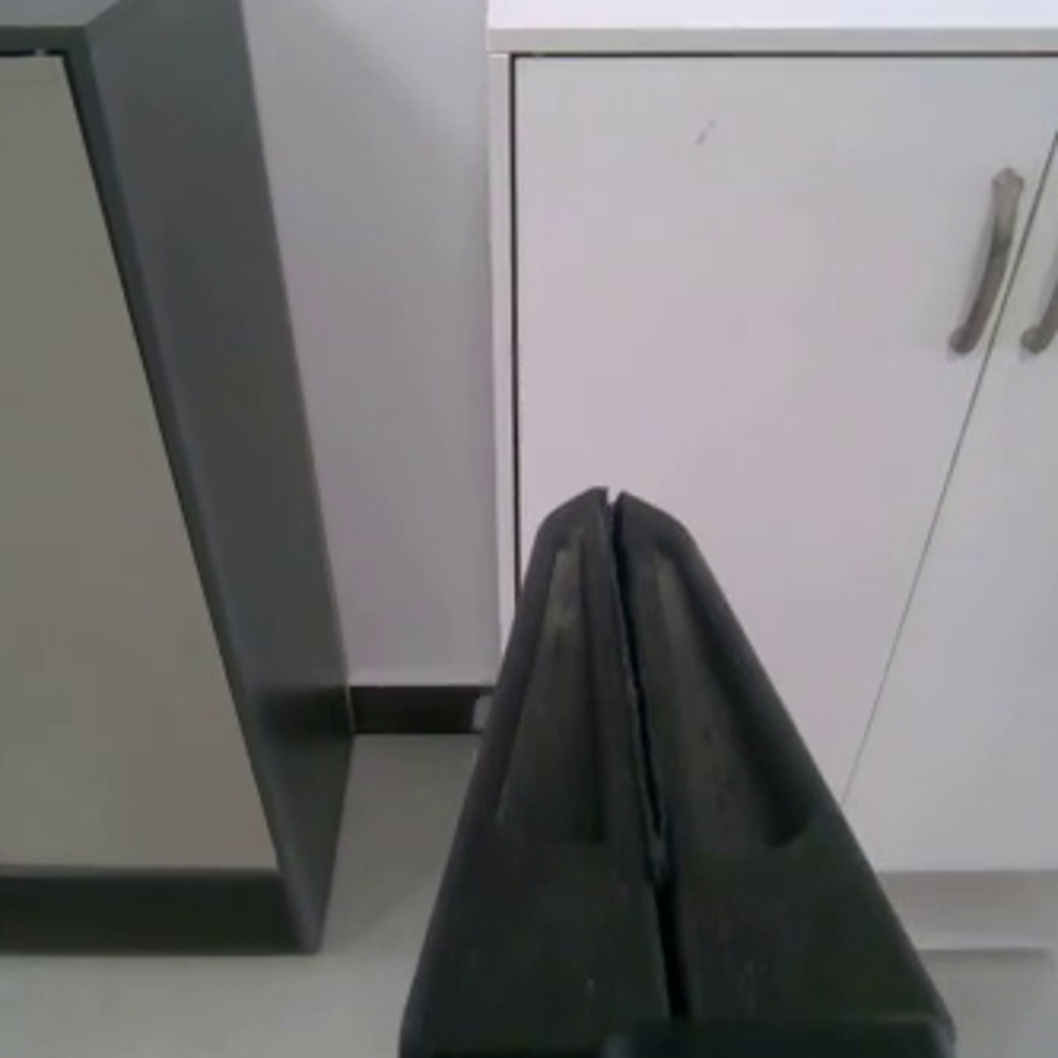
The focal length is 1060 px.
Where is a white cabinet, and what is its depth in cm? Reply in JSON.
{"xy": [786, 433], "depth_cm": 56.3}
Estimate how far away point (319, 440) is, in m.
0.893
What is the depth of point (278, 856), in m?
0.830
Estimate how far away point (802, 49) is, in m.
0.433
